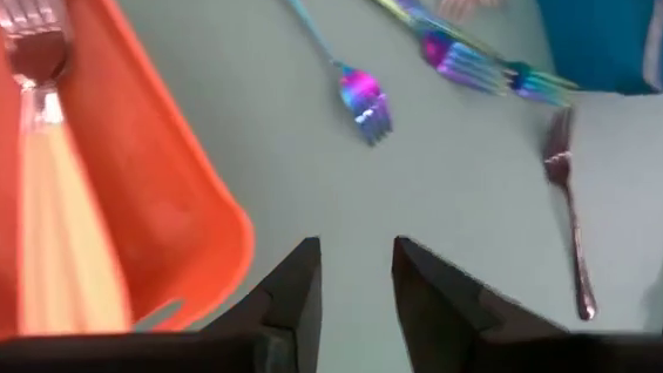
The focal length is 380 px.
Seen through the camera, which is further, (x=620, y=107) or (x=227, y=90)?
(x=620, y=107)

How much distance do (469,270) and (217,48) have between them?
24.7 cm

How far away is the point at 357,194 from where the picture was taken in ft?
0.880

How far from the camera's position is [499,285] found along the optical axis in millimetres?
318

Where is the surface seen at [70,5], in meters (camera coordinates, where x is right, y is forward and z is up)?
(-0.136, 0.195, 0.094)

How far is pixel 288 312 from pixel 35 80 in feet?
0.657

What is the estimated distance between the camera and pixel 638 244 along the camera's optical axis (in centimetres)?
36.8

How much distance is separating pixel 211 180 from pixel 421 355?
14.1cm

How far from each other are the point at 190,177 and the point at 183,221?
27mm

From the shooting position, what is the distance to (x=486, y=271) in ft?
1.022

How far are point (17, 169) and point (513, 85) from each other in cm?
33.3

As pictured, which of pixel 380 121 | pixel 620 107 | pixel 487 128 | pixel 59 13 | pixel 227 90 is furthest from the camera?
pixel 620 107

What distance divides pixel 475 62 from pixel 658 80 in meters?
0.114

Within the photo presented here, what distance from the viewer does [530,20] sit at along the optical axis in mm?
299

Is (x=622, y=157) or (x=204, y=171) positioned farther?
(x=622, y=157)

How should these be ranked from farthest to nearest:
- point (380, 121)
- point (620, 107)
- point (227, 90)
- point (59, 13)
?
point (620, 107)
point (380, 121)
point (227, 90)
point (59, 13)

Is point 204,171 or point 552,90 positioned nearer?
point 204,171

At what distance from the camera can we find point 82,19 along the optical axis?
19.9cm

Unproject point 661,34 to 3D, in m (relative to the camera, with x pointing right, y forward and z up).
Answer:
(0.236, 0.281, 0.109)

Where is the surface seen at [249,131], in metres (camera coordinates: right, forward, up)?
(-0.052, 0.241, 0.034)

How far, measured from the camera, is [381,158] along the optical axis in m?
0.272

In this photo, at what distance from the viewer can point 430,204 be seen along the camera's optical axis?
28.8 centimetres

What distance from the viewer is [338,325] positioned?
27.2 cm
